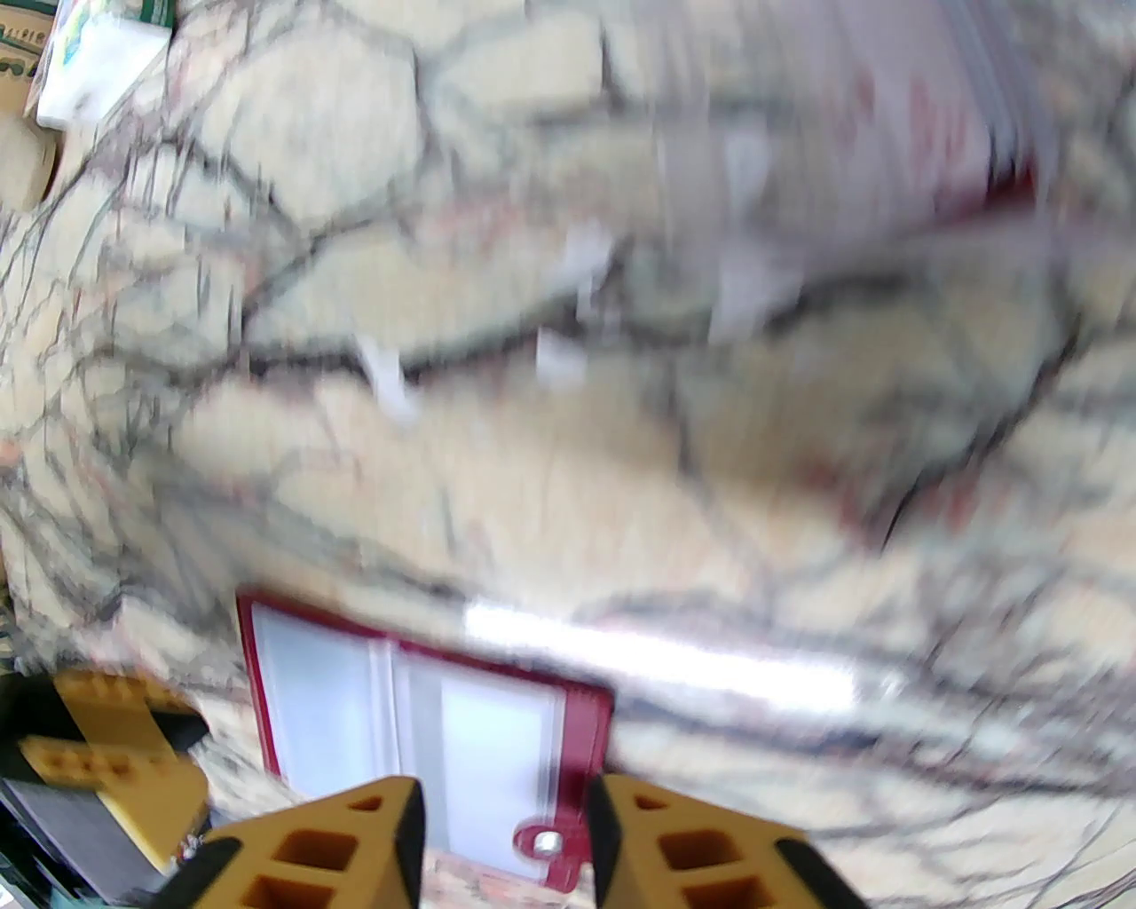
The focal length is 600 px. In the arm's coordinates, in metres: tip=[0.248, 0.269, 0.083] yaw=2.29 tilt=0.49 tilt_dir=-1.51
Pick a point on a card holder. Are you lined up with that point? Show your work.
Card holder: at (502, 746)
Going straight down, the gripper lands at: (637, 580)
Error right in the image ≈ -0.038 m
Error up in the image ≈ -0.062 m
Image right, in the arm's axes = (cos(yaw), sin(yaw)) = (cos(2.29), sin(2.29)) = (-0.659, 0.752)
Image up, in the arm's axes = (-sin(yaw), cos(yaw)) = (-0.752, -0.659)
Move = error right × image right + error up × image up = -0.038 × (-0.659, 0.752) + (-0.062) × (-0.752, -0.659) = (0.072, 0.012) m
Goal = tip + move = (0.248, 0.269) + (0.072, 0.012) = (0.320, 0.281) m
Distance to move = √(0.072² + 0.012²) = 0.073 m
Lined up (within 0.02 m)? 0.073 ≥ 0.02, so no
